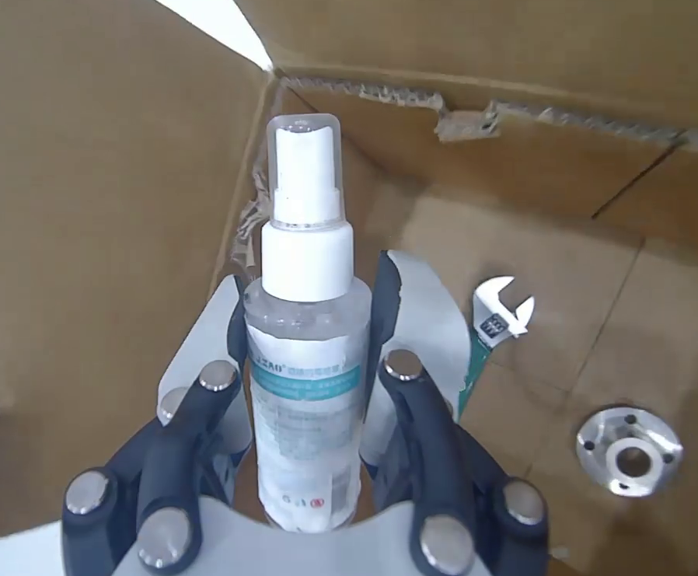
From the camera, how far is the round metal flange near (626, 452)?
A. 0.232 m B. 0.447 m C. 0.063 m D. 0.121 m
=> A. 0.232 m
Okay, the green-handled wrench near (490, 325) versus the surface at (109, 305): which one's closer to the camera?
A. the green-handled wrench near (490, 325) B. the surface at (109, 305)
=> B. the surface at (109, 305)
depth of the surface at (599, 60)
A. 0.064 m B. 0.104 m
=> B. 0.104 m
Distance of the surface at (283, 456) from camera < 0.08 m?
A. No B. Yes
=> A. No
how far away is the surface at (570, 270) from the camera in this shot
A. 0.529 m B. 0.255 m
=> B. 0.255 m
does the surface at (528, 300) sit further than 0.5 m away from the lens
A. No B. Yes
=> A. No
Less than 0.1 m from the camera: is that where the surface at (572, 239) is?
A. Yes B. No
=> B. No
